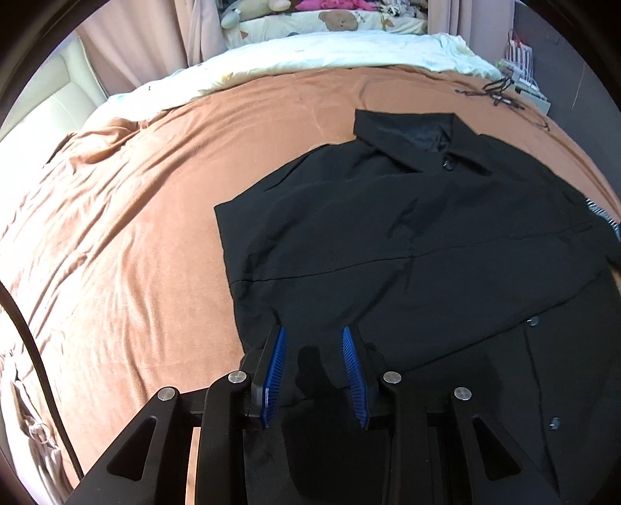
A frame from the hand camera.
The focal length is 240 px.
Prompt: Tell me the distance between the camera and the point at x=456, y=212. Use a full sentence.
Response: Relative to the camera, the point at x=456, y=212 sits at a depth of 17.9 cm.

Prompt: Which of the two, the point at x=318, y=112 or the point at x=384, y=74, is further from the camera? Use a full sentence.
Response: Of the point at x=318, y=112 and the point at x=384, y=74, the camera is farther from the point at x=384, y=74.

Prompt: Camera distance of the point at x=269, y=70? Use a full sentence.
Response: Along the camera's viewing axis, the point at x=269, y=70 is 44.0 cm out.

Prompt: How much is the distance from the point at x=384, y=74 to the point at x=318, y=112? Use a full sentence.
Response: A straight line from the point at x=384, y=74 to the point at x=318, y=112 would be 26.9 cm long.

Prompt: Estimate the true distance between the point at x=269, y=70 and the point at x=482, y=381. Use a full sentence.
Response: Between the point at x=269, y=70 and the point at x=482, y=381, the distance is 69.6 cm.

